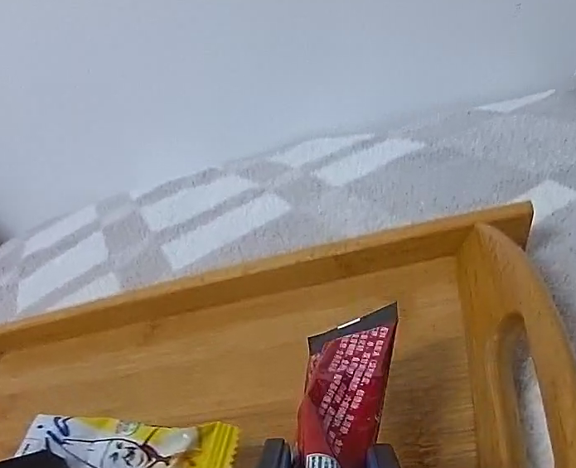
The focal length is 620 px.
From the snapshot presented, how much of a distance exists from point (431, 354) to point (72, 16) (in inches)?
20.39

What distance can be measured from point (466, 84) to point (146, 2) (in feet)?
1.038

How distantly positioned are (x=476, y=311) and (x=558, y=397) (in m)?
0.083

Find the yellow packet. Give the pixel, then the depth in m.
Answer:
[130, 450], 0.200 m

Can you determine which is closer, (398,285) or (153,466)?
(153,466)

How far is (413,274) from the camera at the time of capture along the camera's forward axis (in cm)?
29.6

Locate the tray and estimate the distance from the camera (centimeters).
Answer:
(205,350), 30.4 centimeters

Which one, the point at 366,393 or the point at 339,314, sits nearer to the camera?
the point at 366,393

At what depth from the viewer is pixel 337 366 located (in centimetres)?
15.7

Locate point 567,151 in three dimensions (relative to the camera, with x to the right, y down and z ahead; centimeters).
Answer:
(18.7, -6.0, 38.7)

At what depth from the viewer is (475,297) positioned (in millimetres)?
254

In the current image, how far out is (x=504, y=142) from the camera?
17.04 inches

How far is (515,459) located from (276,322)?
0.148 metres

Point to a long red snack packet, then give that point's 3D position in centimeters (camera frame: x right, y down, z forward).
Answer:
(350, 383), at (1.5, 3.7, 15.1)

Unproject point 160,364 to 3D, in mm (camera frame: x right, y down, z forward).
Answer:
(-66, 66, 310)

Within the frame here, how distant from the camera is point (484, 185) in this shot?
377mm

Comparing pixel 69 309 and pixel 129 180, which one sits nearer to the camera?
pixel 69 309

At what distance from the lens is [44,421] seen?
0.689 feet

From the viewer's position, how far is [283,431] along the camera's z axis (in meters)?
0.240

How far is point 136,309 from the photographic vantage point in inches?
13.63
